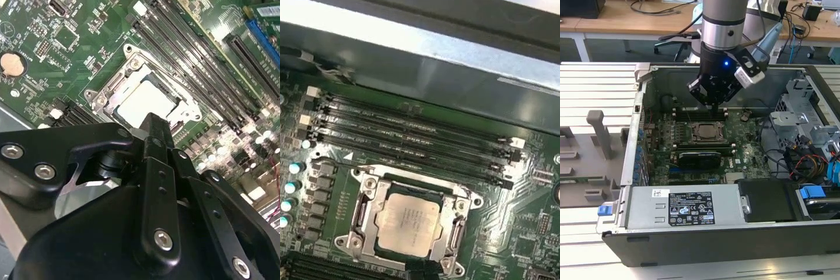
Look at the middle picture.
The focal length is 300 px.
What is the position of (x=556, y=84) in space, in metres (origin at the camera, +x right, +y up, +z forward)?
(0.036, 0.014, 0.082)

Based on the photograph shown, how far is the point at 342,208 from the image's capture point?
0.227 m

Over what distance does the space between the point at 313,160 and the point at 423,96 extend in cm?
9.6

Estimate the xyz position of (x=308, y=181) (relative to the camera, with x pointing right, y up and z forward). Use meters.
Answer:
(-0.085, -0.032, 0.226)

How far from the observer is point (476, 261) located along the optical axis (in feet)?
0.764

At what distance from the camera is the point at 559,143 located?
236 mm

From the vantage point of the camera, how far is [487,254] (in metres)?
0.233

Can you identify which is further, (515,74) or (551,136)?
(551,136)

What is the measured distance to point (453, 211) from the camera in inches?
8.86

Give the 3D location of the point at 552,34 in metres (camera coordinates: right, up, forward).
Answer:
(0.034, 0.027, 0.081)

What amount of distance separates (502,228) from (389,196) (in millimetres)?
91

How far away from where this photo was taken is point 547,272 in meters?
0.228

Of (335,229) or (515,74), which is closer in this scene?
(515,74)

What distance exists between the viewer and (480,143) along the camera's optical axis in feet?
0.756

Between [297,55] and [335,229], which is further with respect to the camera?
[335,229]

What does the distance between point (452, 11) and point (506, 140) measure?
0.510 ft

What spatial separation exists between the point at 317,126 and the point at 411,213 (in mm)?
93

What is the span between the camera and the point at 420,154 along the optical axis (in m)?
0.229

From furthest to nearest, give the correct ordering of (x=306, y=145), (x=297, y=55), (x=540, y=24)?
(x=306, y=145) > (x=297, y=55) > (x=540, y=24)

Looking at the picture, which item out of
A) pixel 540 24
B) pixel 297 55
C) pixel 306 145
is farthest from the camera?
pixel 306 145

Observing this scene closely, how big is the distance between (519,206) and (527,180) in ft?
0.069

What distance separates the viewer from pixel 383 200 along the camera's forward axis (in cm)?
22.1
